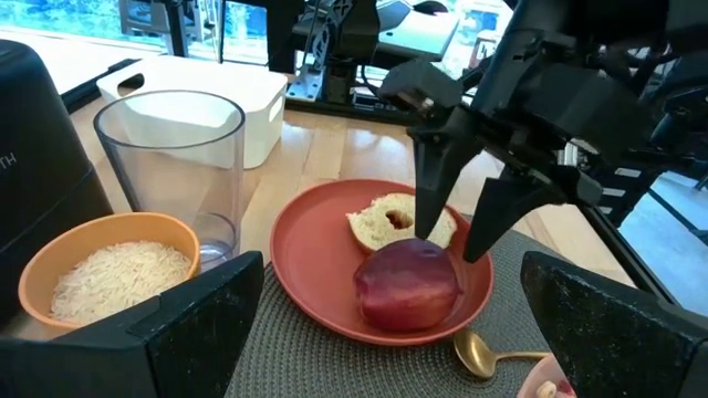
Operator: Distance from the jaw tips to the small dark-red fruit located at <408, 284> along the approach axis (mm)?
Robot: 124 mm.
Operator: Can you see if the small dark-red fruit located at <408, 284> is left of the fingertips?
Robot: No.
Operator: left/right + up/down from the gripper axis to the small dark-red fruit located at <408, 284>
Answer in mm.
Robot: 26 mm right, 87 mm down.
